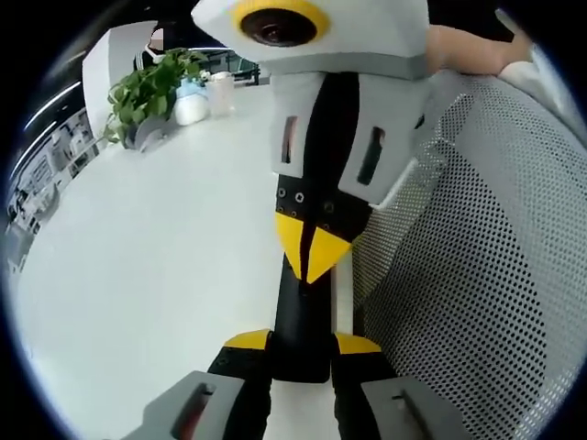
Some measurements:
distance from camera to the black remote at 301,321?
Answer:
I'd estimate 4.5 in.
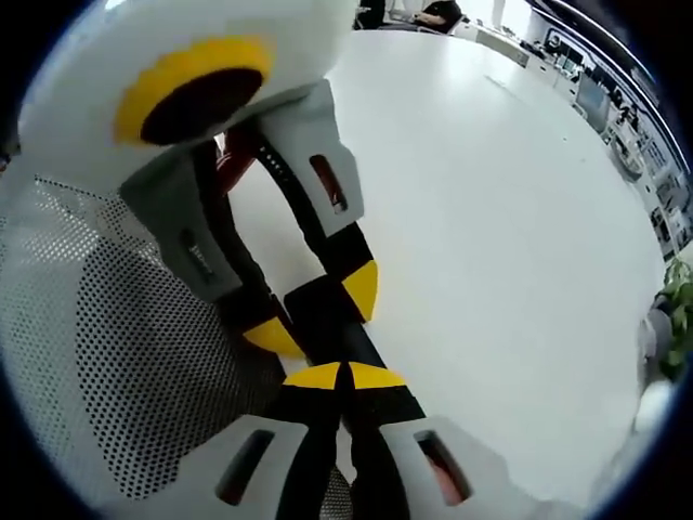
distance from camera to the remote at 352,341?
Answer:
I'd estimate 5.8 in.
